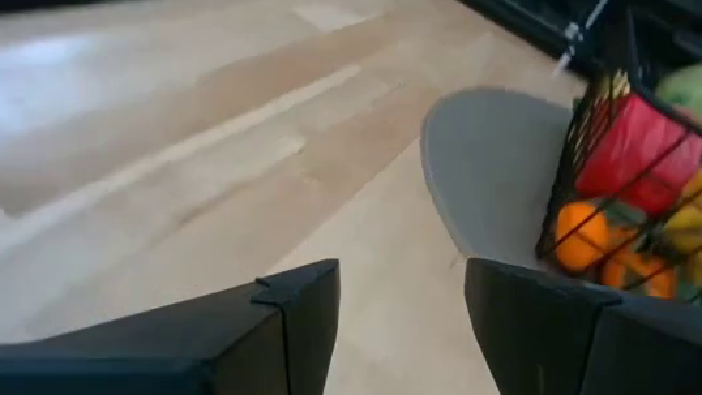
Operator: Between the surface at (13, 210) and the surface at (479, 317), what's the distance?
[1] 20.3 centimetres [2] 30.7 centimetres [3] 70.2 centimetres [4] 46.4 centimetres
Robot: 1
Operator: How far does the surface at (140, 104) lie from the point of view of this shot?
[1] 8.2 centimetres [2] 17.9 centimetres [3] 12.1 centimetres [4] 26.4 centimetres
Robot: 4
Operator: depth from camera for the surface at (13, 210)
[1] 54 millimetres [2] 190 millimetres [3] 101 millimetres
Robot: 2
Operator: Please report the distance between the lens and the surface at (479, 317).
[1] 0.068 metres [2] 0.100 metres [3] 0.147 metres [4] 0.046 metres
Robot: 2
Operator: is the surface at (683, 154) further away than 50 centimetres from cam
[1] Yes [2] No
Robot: 2
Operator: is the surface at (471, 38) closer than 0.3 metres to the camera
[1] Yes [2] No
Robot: 2
